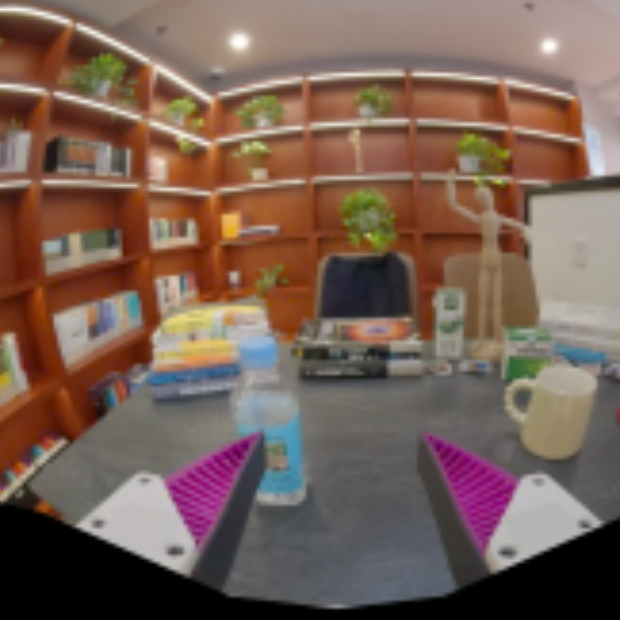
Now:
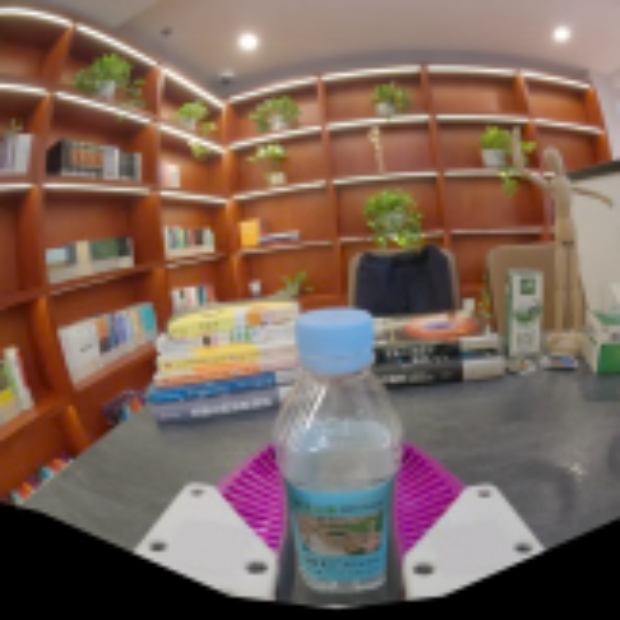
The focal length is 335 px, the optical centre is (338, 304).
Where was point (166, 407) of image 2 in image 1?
[160, 388]
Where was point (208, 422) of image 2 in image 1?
[193, 399]
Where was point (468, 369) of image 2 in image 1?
[393, 368]
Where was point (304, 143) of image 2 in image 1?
[287, 141]
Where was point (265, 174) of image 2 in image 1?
[249, 169]
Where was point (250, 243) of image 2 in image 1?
[231, 234]
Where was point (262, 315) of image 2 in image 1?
[235, 318]
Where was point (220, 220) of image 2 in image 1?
[203, 211]
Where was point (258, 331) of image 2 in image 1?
[232, 330]
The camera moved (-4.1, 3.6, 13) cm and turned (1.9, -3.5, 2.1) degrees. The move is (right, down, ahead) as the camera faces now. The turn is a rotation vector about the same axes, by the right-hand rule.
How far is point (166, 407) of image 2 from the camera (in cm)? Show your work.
Same point in image 1: (160, 388)
Lens distortion: too large to triangulate
Depth ≈ 36.5 cm
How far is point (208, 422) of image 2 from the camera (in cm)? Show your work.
Same point in image 1: (193, 399)
Lens distortion: too large to triangulate
Depth ≈ 36.4 cm
